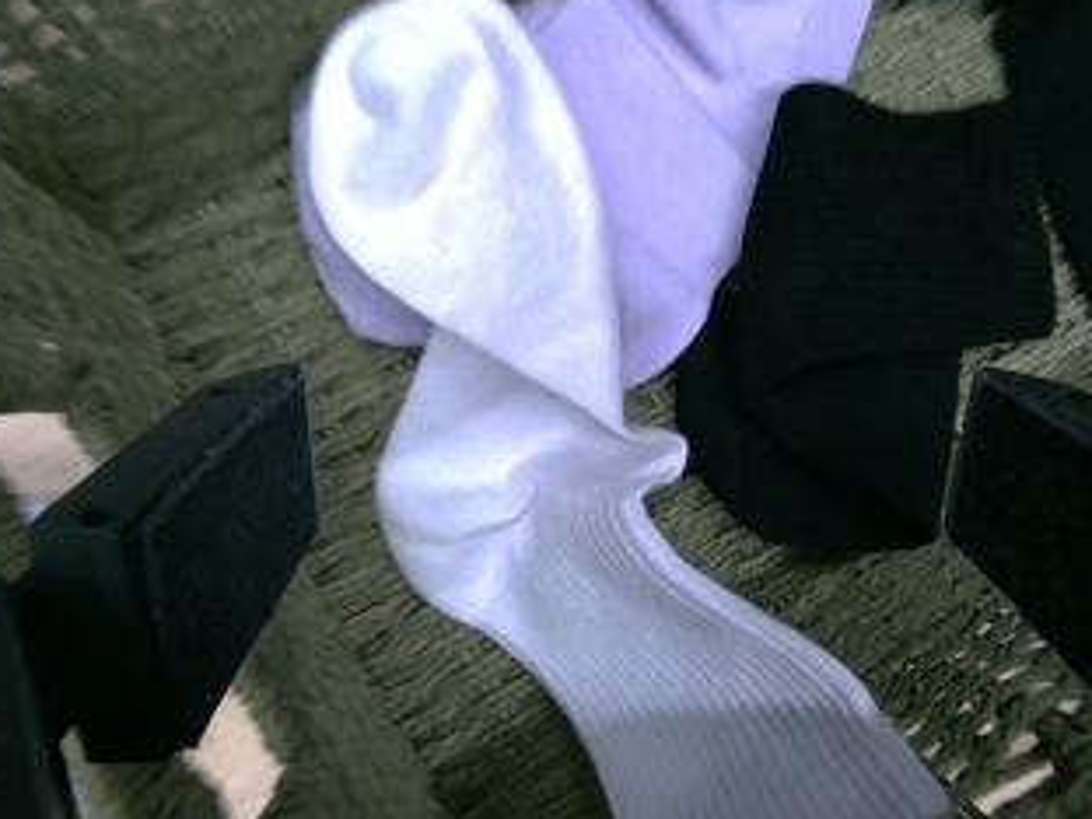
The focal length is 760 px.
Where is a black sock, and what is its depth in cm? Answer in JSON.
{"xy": [894, 271], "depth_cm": 20.1}
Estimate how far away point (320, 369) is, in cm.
21.0
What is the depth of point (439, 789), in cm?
21.3
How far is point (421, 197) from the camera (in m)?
0.189
